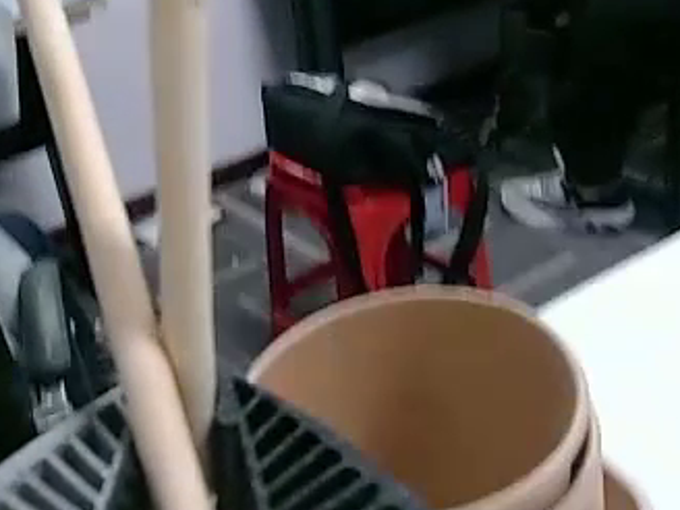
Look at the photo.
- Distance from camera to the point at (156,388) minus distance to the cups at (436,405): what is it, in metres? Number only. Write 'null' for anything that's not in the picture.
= -0.13
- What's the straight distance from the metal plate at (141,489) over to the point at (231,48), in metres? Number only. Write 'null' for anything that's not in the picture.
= null
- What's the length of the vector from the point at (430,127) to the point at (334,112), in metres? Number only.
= 0.16
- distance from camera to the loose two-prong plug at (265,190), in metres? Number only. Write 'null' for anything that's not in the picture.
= null
